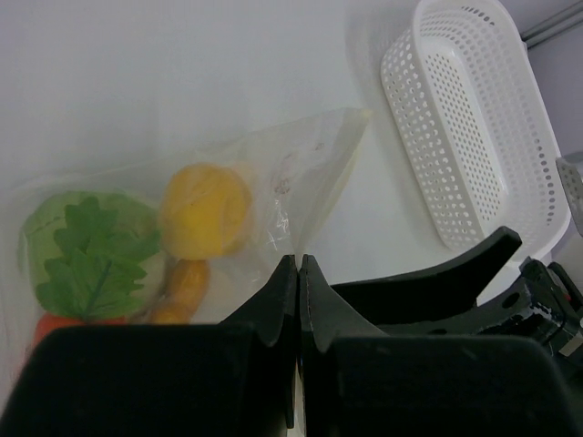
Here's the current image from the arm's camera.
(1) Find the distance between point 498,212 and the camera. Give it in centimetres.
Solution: 56.4
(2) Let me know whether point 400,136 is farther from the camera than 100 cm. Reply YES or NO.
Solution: NO
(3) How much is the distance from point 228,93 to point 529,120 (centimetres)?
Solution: 44.9
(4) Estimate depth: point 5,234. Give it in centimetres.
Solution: 25.9
